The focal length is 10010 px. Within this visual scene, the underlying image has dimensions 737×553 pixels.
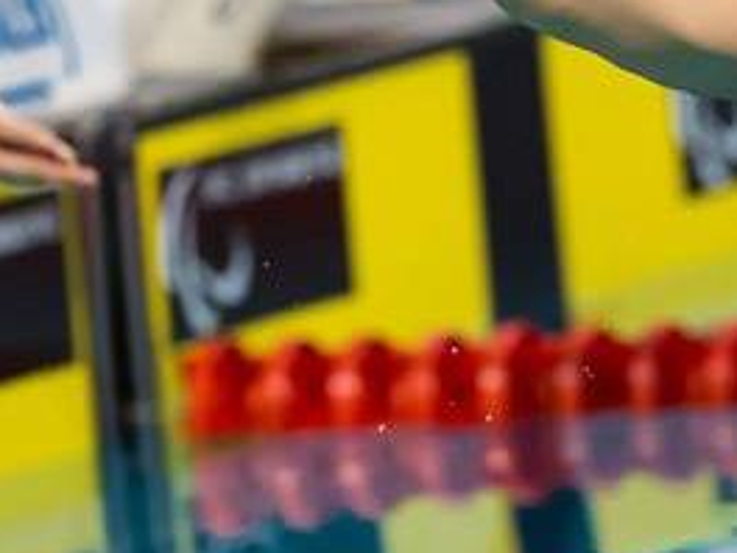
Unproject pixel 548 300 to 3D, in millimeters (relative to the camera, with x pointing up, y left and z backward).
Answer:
(-55, -413, -22982)

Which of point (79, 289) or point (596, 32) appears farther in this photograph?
point (79, 289)

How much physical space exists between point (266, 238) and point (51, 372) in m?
1.25

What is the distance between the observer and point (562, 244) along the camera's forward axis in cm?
2329

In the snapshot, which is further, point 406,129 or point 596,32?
point 406,129

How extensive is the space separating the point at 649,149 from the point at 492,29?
1.02 m

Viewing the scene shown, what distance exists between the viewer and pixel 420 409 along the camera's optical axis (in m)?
20.5

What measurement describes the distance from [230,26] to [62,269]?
1.44 metres

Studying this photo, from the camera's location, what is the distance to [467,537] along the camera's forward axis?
17925 millimetres

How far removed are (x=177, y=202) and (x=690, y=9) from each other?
9731 mm

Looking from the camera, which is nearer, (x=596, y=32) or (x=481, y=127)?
(x=596, y=32)

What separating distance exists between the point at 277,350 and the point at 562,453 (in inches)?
57.5

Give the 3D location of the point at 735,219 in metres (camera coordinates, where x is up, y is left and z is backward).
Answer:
(0.14, -0.90, -24.44)

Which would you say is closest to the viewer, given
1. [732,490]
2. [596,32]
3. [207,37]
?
[596,32]

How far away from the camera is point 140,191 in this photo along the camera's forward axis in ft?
68.7

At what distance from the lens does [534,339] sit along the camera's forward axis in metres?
20.8

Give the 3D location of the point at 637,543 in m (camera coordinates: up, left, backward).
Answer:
(-0.47, -0.47, -17.51)

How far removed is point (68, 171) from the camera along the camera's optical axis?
11656 millimetres

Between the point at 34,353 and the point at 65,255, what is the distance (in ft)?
1.02

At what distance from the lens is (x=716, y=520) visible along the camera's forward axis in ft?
58.4

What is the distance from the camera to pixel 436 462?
19677 millimetres

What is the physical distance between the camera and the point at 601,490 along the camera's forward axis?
18.8m

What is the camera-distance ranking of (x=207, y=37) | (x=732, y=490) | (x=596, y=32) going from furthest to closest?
1. (x=207, y=37)
2. (x=732, y=490)
3. (x=596, y=32)
